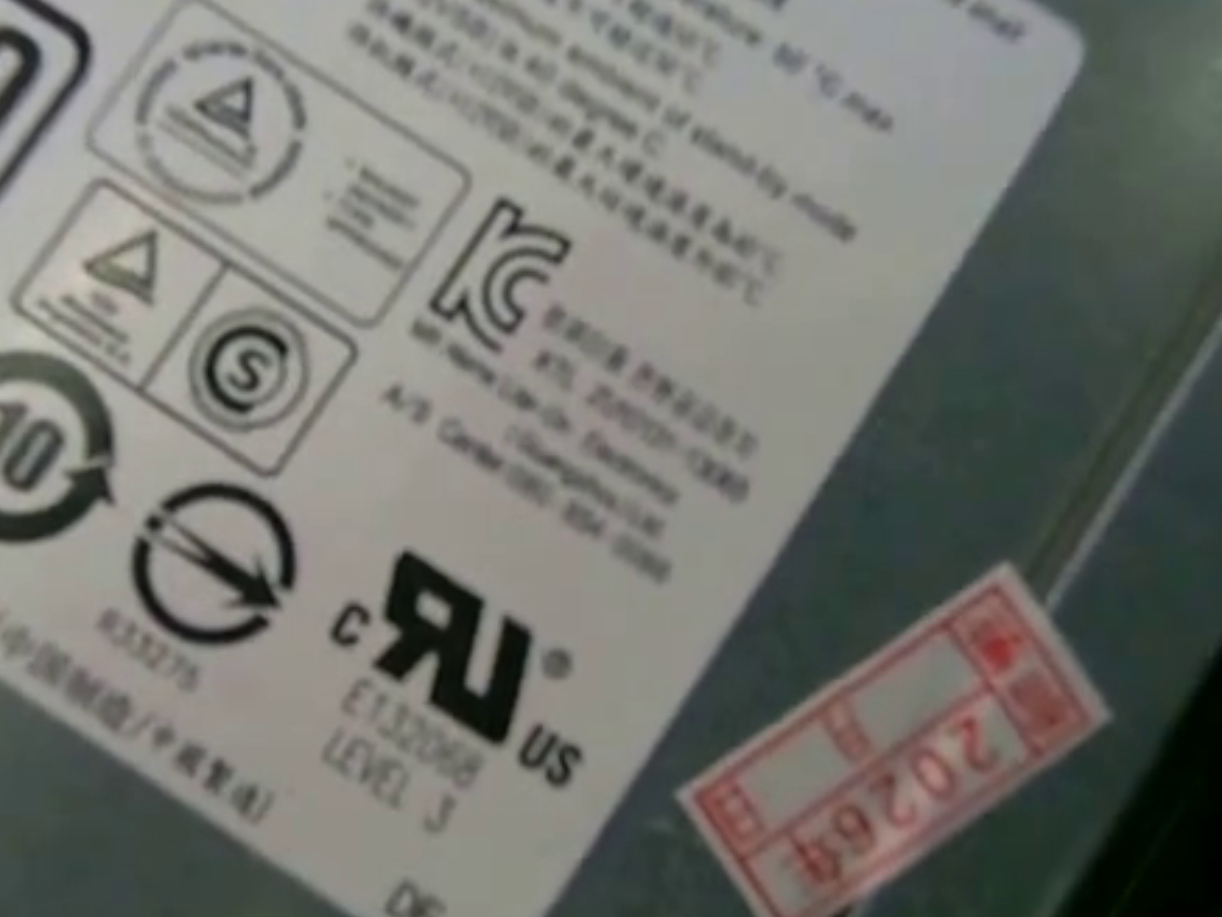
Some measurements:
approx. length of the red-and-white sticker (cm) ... 1.5
